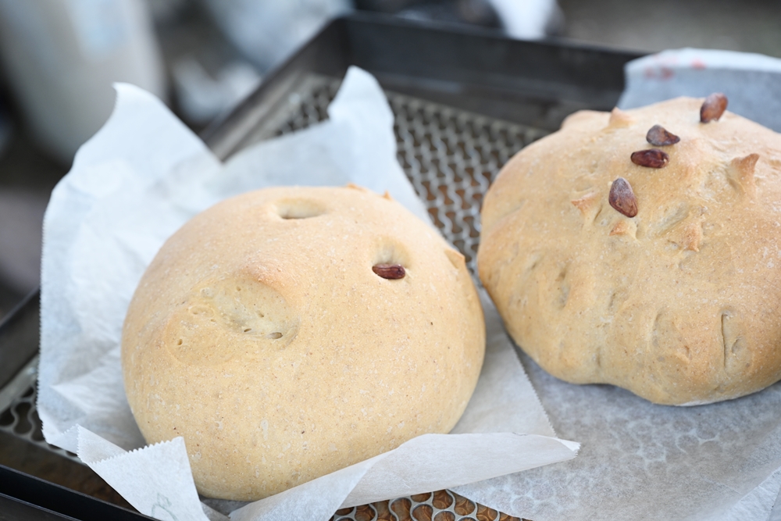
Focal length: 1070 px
Query: Quick check: width of the bread loaf near (300, 337) in centimeters? Answer in JSON.
Result: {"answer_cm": 16.0}
